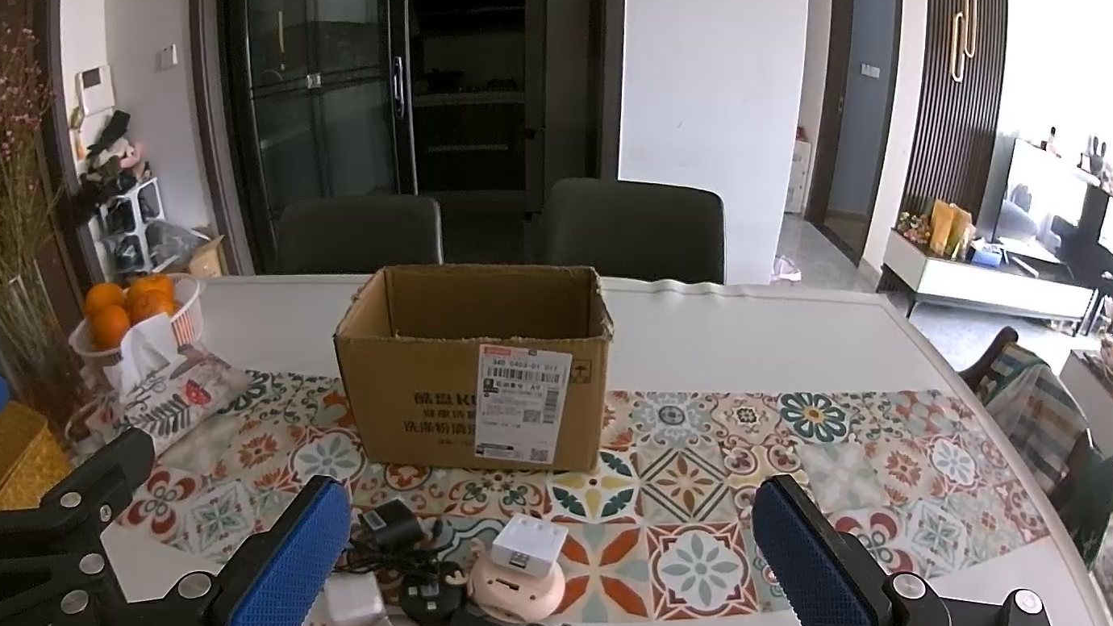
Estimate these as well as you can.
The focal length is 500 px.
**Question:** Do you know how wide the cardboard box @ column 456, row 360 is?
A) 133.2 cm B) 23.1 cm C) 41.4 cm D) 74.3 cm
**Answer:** B

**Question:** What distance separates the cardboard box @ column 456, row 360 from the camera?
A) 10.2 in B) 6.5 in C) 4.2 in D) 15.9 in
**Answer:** D

